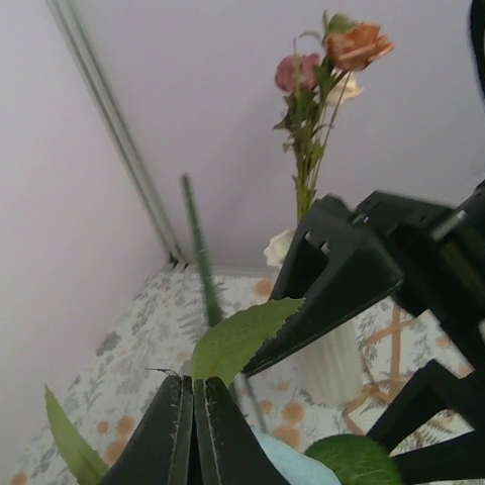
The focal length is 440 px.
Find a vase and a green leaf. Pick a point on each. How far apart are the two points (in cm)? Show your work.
Vase: pixel (328, 364), depth: about 51.4 cm
Green leaf: pixel (230, 343), depth: about 10.4 cm
Difference in the image plane: about 19.8 cm
Depth difference = 51.4 - 10.4 = 41.0 cm
Straight-line distance = sqrt(difference in the image plane^2 + depth difference^2) = sqrt(19.8^2 + 41.0^2) = 45.5 cm
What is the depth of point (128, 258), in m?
0.88
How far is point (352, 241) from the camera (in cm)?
16.1
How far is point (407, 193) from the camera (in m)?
0.67
